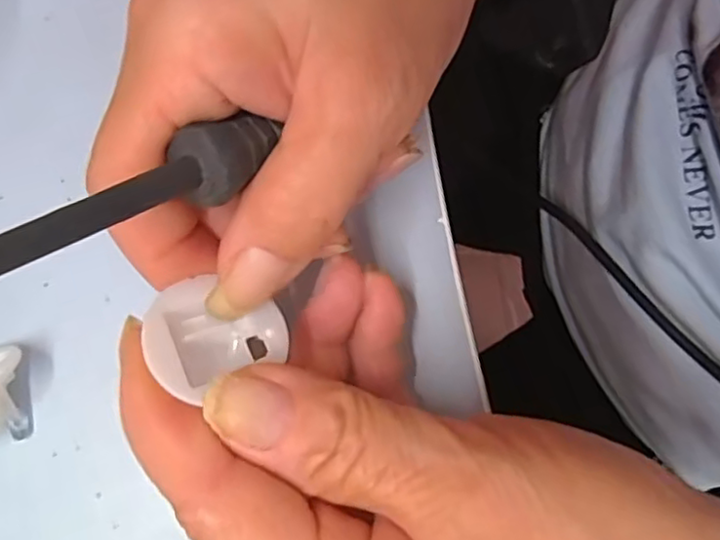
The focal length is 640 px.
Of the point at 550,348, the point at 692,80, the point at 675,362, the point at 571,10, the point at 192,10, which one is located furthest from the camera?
the point at 550,348

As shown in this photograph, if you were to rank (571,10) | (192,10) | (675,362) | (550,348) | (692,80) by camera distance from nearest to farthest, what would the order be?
1. (192,10)
2. (571,10)
3. (692,80)
4. (675,362)
5. (550,348)

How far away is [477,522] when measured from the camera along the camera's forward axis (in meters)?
0.124

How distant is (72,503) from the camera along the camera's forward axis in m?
0.190

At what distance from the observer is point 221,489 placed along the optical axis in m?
0.130

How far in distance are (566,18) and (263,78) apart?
0.343 feet

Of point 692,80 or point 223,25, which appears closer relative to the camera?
point 223,25

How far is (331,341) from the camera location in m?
0.175

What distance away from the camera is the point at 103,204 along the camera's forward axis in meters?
0.113

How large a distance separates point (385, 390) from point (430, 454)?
0.155ft

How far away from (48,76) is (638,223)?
238 millimetres

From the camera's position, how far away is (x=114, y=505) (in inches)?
7.50

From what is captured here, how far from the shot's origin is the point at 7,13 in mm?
213

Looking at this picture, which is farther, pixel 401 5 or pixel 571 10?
pixel 571 10

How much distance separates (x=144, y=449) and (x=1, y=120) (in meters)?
0.140

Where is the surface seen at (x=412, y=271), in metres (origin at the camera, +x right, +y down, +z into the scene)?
(0.016, -0.001, 0.207)

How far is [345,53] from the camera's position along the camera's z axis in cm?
12.8

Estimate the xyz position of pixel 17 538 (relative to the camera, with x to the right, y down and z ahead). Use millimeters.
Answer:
(-98, 75, 187)

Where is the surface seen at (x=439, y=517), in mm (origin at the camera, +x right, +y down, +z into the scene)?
(14, 44, 125)

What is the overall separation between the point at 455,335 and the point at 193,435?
0.301ft

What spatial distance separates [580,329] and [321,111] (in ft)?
0.799

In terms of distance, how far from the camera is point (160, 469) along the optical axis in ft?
0.436

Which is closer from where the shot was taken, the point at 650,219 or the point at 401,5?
the point at 401,5
